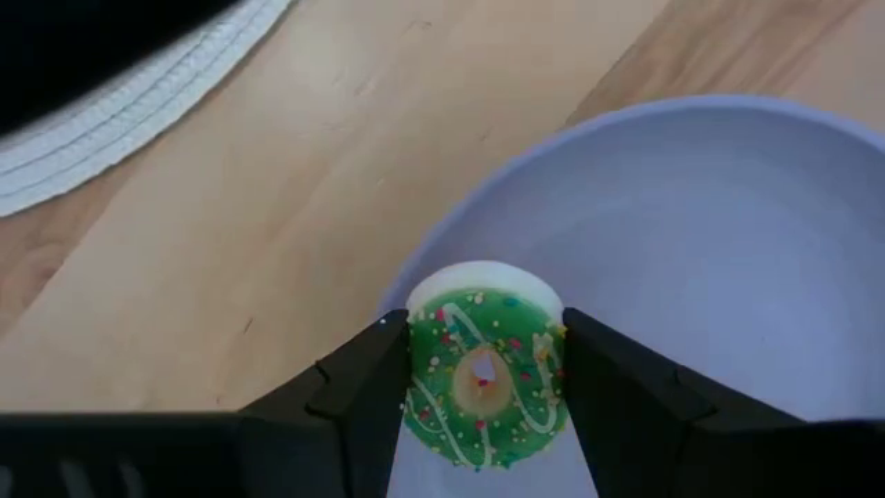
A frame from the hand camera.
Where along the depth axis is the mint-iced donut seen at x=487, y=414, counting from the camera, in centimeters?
Around 9.5 centimeters.

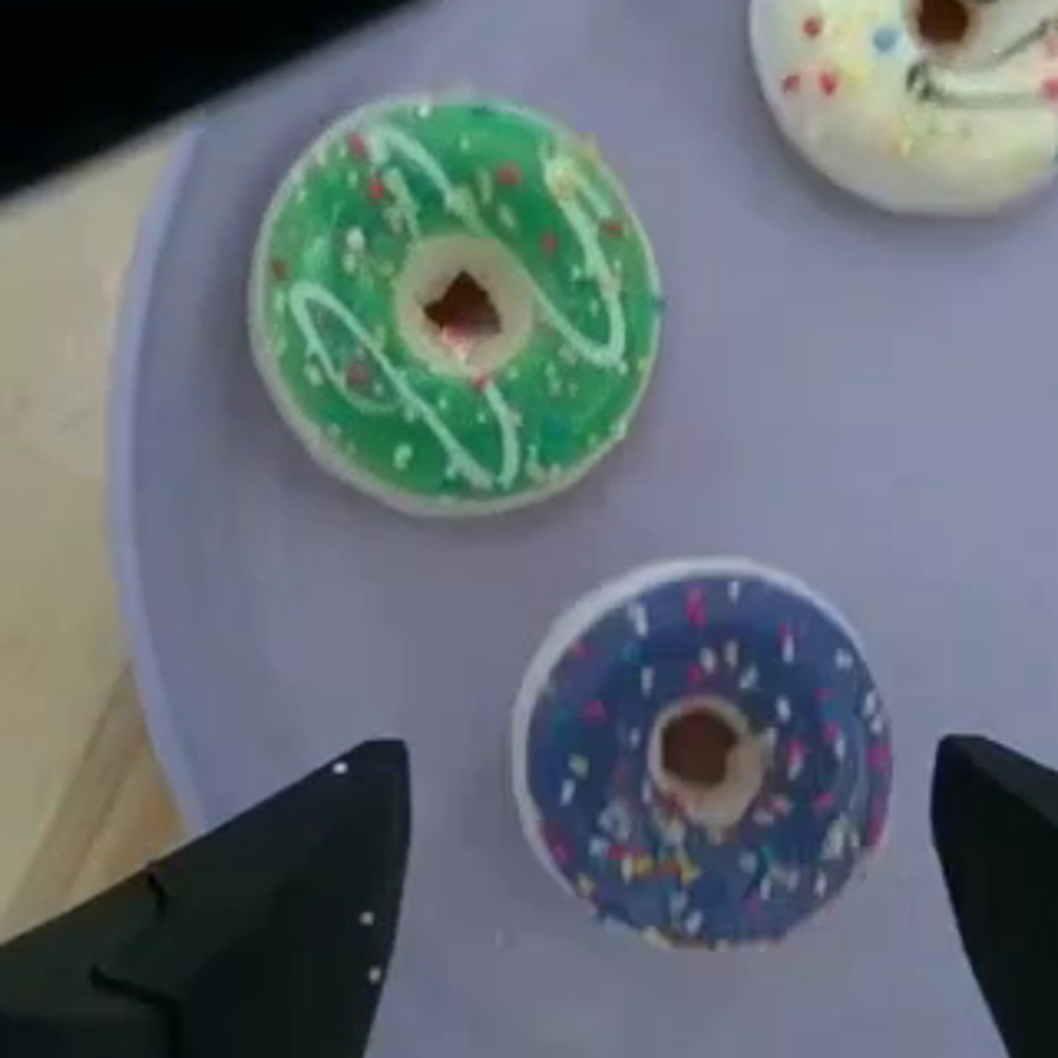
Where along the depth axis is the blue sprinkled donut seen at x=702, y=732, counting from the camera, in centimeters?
Around 13.9 centimeters.

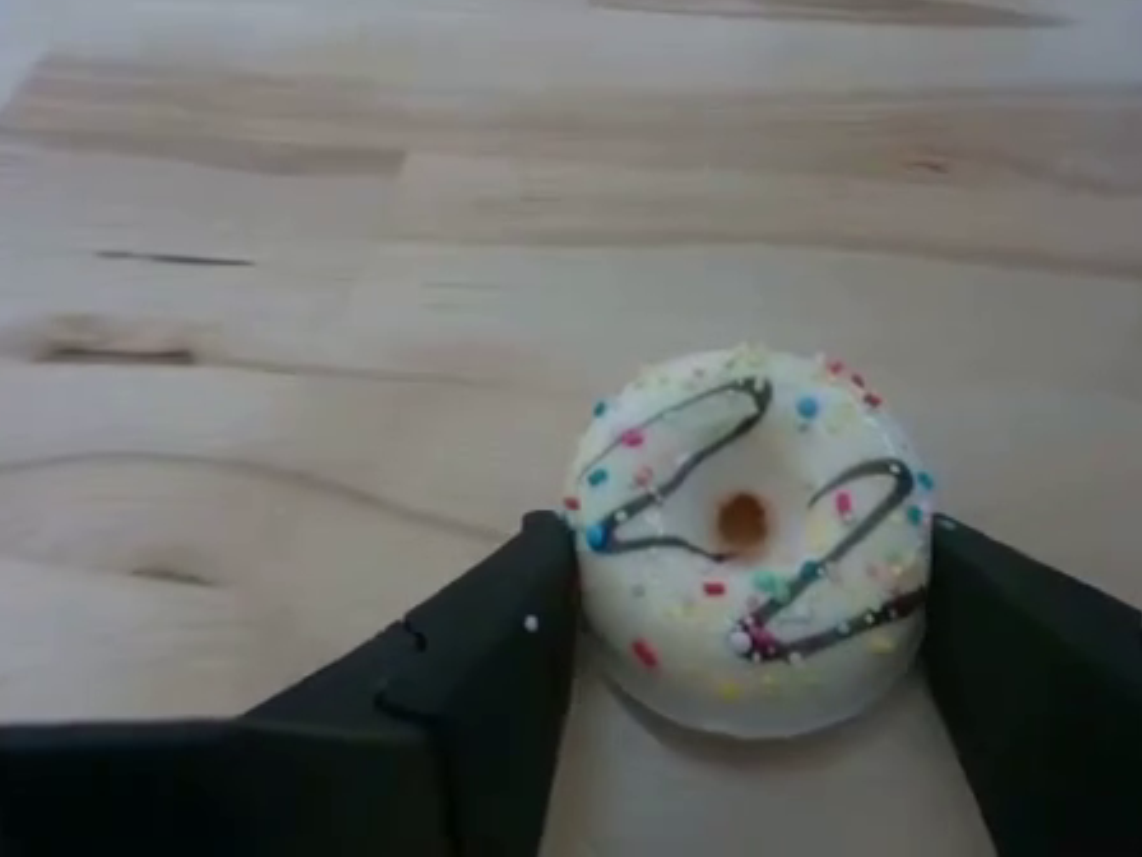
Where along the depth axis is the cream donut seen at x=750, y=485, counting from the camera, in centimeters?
Around 10.0 centimeters.

